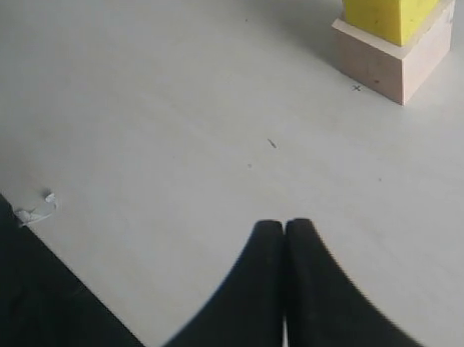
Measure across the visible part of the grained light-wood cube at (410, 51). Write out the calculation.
Actual size ≈ 11.1 cm
Edges: (340, 68), (450, 43)
Size in pixels = √((450 − 340)² + (68 − 43)²) = 113 px
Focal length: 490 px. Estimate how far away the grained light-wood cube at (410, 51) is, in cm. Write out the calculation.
Depth = focal length × actual size ÷ size in pixels = 490 × 11.1 ÷ 113 = 48.1 cm
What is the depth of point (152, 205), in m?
0.50
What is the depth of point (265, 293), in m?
0.08
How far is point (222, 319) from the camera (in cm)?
7.5
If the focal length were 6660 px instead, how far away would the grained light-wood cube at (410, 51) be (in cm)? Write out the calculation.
Depth = focal length × actual size ÷ size in pixels = 6660 × 11.1 ÷ 113 = 654.2 cm
